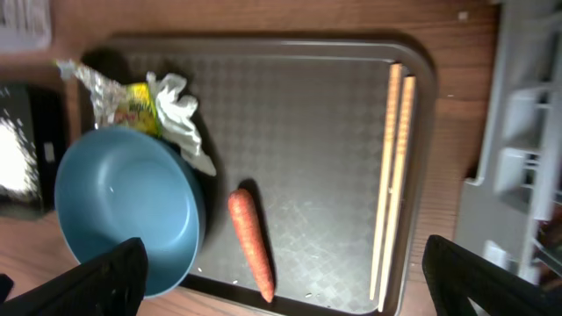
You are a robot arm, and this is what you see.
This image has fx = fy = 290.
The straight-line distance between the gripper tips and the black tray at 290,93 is 227 mm.
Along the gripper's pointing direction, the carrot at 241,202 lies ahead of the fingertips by 184 mm.
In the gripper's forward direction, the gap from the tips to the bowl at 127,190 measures 247 mm.
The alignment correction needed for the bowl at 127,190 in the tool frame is 199 mm to the left and 123 mm down.
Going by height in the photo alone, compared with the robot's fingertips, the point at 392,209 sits higher.
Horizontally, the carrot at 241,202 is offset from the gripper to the left.
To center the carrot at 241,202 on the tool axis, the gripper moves 41 mm to the left and 99 mm down.
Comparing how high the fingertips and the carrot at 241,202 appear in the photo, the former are lower.
